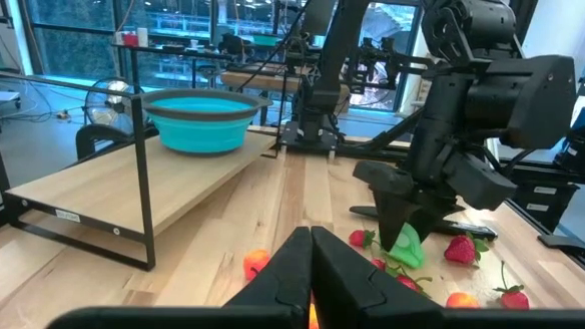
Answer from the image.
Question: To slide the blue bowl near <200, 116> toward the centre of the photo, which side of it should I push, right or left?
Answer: left

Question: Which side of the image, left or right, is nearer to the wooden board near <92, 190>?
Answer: left

